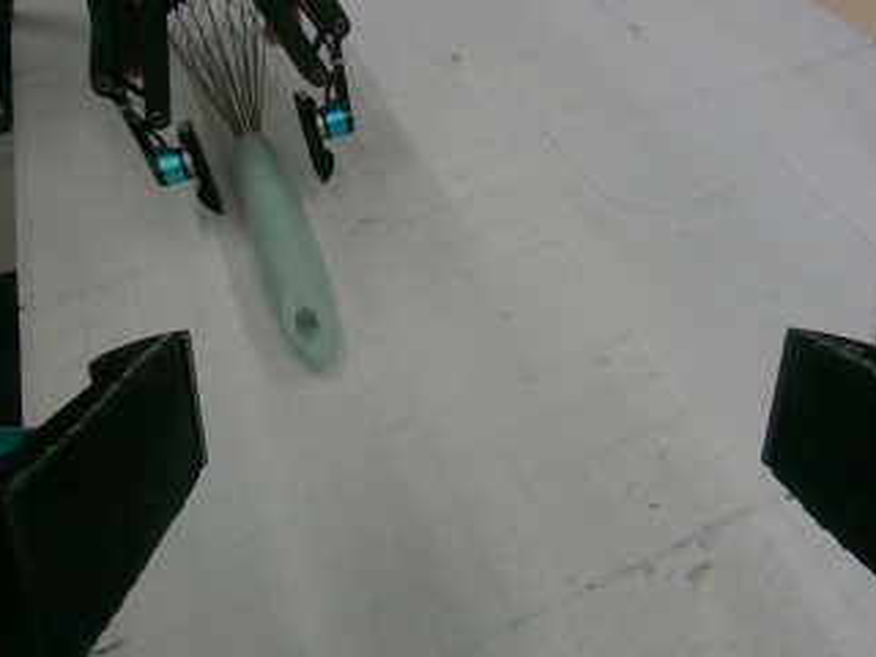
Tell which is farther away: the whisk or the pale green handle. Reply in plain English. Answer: My answer is the whisk.
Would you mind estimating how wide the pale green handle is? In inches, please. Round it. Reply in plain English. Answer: Best guess: 1 inch.
